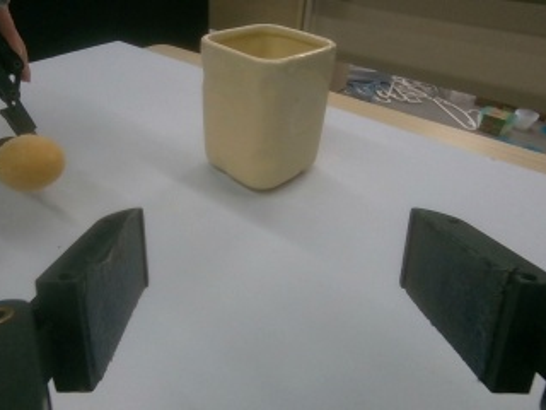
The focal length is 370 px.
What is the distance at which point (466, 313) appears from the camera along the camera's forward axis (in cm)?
8.0

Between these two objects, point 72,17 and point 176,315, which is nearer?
point 176,315

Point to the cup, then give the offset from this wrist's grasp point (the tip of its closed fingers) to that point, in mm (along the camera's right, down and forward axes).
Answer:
(267, 103), offset (-3, -77, 145)

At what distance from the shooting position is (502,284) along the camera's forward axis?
0.233ft

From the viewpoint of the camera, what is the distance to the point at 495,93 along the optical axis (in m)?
1.42

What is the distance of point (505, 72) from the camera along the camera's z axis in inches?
54.00

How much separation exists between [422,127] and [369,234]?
0.887ft

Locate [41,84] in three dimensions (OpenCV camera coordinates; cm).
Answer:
(-30.1, -15.7, 45.6)

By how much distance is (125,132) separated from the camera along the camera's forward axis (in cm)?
37.3

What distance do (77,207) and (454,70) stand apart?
1529 mm

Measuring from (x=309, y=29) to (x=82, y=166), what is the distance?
157.2cm

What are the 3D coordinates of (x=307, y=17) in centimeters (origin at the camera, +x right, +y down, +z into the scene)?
(14.9, -81.4, 163.0)

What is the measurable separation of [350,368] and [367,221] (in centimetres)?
12.5

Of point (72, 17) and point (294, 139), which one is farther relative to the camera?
point (72, 17)

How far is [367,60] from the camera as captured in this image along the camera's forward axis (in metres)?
1.61

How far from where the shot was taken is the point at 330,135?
0.40m

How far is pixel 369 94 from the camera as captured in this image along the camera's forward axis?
2.20m

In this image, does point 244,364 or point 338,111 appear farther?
point 338,111
